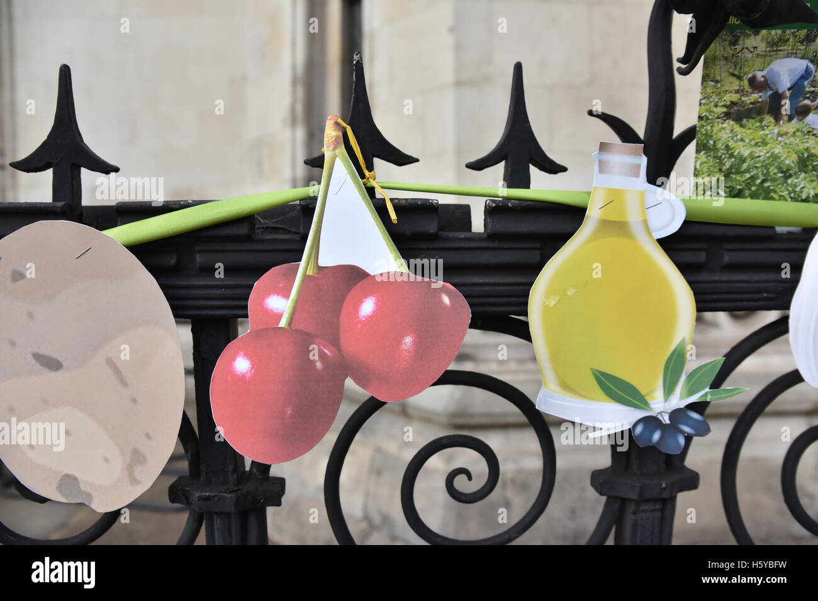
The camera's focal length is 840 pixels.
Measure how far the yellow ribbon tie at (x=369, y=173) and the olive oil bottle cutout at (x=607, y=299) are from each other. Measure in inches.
10.0 inches
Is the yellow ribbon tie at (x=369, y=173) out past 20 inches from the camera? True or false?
true
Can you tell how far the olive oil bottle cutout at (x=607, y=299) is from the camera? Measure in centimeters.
78.0 centimeters
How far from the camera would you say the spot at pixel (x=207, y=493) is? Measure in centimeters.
80.6 centimeters
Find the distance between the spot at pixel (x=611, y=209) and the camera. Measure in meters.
0.785 meters
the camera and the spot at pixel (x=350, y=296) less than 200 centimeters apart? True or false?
true
